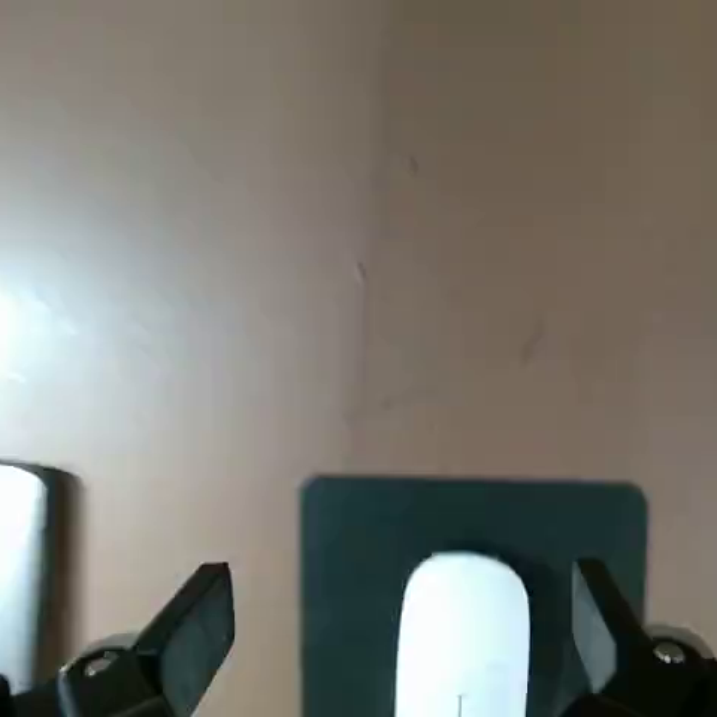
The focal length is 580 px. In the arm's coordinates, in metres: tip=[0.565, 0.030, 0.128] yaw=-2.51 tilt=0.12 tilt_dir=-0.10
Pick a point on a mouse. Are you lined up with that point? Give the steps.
Mouse: pixel (463, 628)
Going straight down, the gripper lands at: (447, 464)
Offset right in the image ≈ 0.008 m
Offset up in the image ≈ -0.072 m
Image right, in the arm's axes = (cos(yaw), sin(yaw)) = (cos(-2.51), sin(-2.51)) = (-0.807, -0.590)
Image up, in the arm's axes = (-sin(yaw), cos(yaw)) = (0.590, -0.807)
Move = offset right × image right + offset up × image up = 0.008 × (-0.807, -0.590) + (-0.072) × (0.590, -0.807) = (-0.049, 0.053) m
Target = tip + move = (0.565, 0.030) + (-0.049, 0.053) = (0.516, 0.083) m
Length of the move = √((-0.049)² + 0.053²) = 0.072 m
Lined up (within 0.02 m)? 0.072 ≥ 0.02, so no
